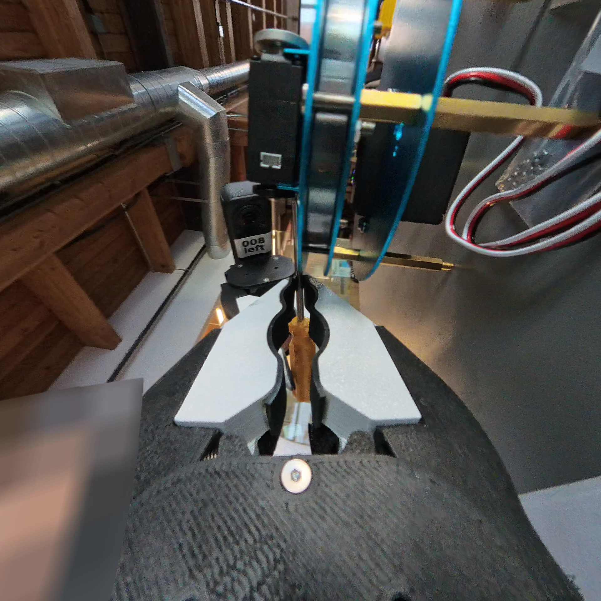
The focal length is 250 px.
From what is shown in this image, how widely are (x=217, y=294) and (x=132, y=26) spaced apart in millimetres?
2773

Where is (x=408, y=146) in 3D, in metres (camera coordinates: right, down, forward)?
(0.030, -0.042, 0.069)

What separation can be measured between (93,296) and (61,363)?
0.673m

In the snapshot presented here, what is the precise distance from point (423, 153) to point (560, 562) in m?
0.128

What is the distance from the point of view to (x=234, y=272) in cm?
27.0

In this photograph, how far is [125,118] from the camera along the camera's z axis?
180.8cm

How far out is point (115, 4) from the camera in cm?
236.4

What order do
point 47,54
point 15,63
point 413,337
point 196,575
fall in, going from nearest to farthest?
point 196,575 < point 413,337 < point 15,63 < point 47,54

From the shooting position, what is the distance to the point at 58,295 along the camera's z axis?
2.005 meters

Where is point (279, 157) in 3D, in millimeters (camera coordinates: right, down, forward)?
(-8, -56, 98)

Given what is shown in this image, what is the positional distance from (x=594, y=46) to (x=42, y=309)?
3042mm

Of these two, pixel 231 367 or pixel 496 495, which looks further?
pixel 231 367

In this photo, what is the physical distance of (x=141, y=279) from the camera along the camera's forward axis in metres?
3.241

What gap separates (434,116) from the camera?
0.064m

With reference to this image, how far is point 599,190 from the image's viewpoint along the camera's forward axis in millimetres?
62

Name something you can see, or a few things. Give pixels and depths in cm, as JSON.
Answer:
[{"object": "shaft", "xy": [298, 292], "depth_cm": 13.8}, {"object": "handle", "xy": [300, 354], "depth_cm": 15.8}, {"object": "blue assembly", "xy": [325, 162], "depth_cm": 6.9}, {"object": "silver duct", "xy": [81, 123], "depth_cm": 149.1}]

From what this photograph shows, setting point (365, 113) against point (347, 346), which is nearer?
point (365, 113)

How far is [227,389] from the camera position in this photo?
0.072 metres
